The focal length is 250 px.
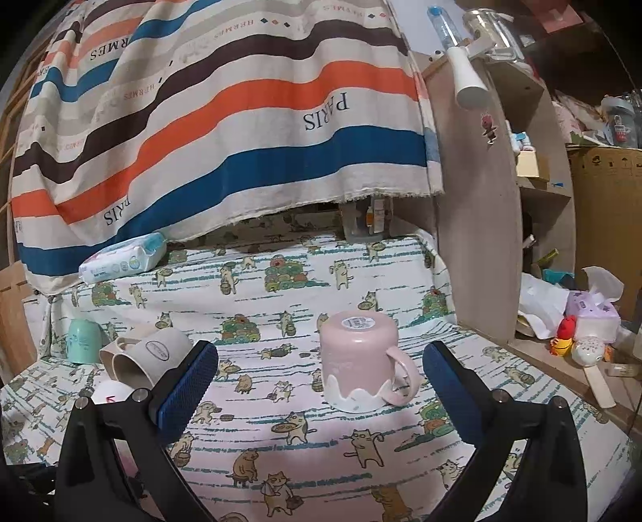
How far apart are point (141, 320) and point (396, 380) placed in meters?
0.465

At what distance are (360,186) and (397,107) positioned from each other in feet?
0.572

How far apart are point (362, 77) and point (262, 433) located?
1.726 ft

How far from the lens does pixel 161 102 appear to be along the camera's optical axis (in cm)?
34.9

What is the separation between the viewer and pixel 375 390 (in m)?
0.225

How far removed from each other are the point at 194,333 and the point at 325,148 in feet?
1.388

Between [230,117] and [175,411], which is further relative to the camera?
[230,117]

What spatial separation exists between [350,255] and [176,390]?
0.391m

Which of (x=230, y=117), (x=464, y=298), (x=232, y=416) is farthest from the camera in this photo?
(x=464, y=298)

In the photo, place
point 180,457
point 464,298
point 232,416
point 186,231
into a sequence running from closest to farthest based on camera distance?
point 180,457, point 232,416, point 464,298, point 186,231

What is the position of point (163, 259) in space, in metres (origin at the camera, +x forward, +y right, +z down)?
(0.463, -0.347, -0.025)

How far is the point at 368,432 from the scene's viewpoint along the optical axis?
0.200m

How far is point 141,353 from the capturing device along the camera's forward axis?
226 mm

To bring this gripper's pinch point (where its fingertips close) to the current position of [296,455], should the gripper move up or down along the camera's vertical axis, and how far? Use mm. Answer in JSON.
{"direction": "down", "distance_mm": 129}

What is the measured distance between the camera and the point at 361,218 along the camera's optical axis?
427 millimetres

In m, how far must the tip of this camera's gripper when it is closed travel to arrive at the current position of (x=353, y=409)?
0.150

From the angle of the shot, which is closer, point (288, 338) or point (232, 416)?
point (232, 416)

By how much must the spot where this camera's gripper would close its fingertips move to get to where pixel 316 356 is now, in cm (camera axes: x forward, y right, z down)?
(22.5, -0.8, 9.2)

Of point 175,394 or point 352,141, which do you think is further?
point 352,141

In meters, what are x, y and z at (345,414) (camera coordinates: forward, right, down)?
(0.229, 0.025, 0.152)

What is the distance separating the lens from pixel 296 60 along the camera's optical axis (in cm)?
36.3

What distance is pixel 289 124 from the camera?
0.385 m

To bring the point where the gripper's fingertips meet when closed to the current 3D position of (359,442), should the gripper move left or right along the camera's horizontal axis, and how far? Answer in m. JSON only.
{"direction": "right", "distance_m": 0.034}

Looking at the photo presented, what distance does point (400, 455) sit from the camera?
164mm

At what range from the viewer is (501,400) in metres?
0.056

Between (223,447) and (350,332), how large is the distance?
0.574ft

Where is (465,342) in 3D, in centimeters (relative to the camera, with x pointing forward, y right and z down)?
(33.3, 22.9, 11.4)
